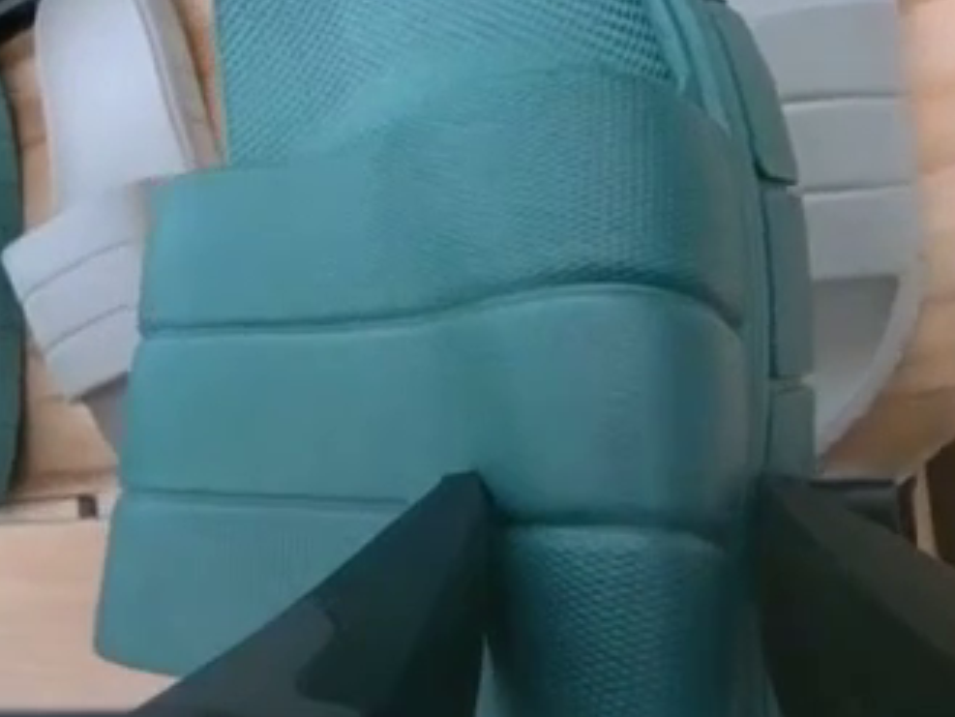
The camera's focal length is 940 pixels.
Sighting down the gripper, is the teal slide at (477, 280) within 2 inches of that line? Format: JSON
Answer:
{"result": true}
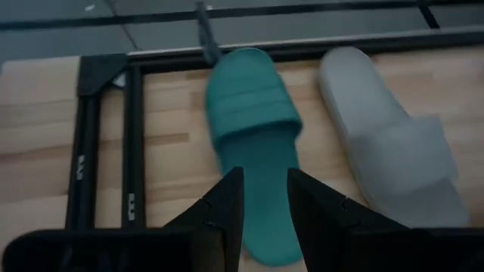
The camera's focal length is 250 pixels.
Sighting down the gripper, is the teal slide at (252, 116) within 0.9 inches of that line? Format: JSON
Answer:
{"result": true}
